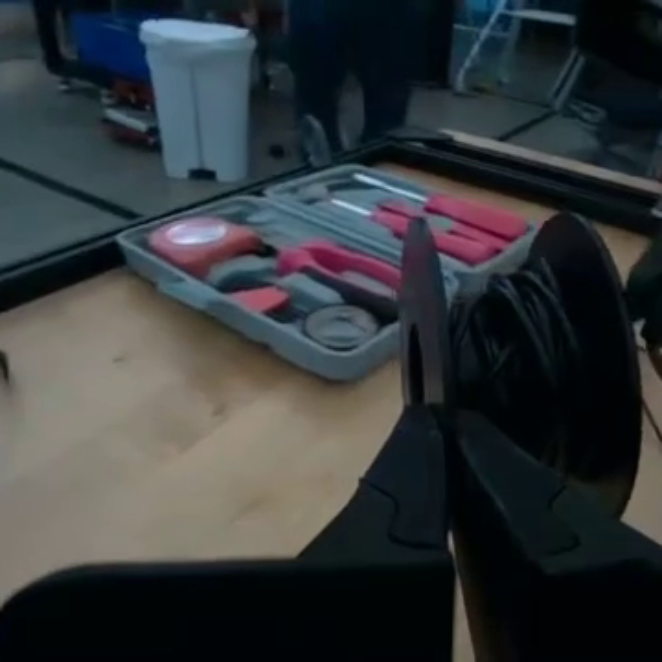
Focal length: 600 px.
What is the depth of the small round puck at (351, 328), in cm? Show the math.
Actual size ≈ 4.1 cm
Opposite edges: (304, 328), (377, 328)
Size in pixels = 377 − 304 = 73 px
Distance from the camera = focal length × actual size ÷ size in pixels = 600 × 4.1 ÷ 73 = 33.7 cm
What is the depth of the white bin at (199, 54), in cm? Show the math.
Actual size ≈ 37.9 cm
Opposite edges: (154, 97), (248, 103)
Size in pixels = √((248 − 154)² + (103 − 97)²) = 94 px
Distance from the camera = focal length × actual size ÷ size in pixels = 600 × 37.9 ÷ 94 = 241.9 cm
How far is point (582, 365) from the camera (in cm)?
12.4
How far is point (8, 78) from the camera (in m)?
3.727
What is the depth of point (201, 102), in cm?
242.0
